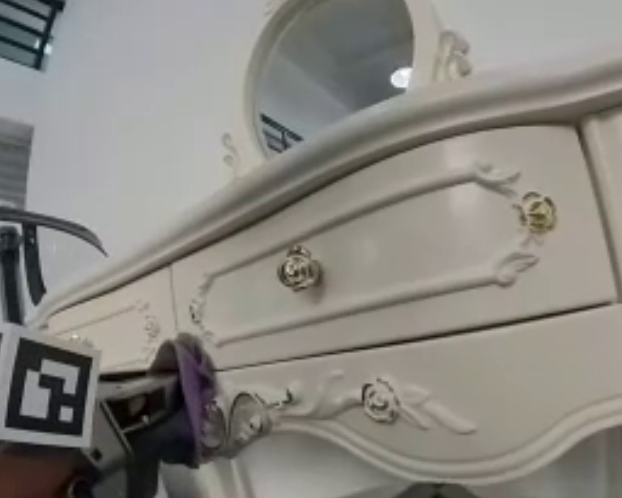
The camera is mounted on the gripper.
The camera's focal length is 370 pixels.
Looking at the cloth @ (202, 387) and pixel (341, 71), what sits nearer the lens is the cloth @ (202, 387).
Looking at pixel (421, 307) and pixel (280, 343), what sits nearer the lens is pixel (421, 307).
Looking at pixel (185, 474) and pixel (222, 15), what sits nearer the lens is pixel (185, 474).
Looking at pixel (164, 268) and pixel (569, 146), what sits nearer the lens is pixel (569, 146).
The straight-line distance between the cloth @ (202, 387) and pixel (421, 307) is 233 mm.
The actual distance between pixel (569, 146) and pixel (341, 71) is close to 779 mm.
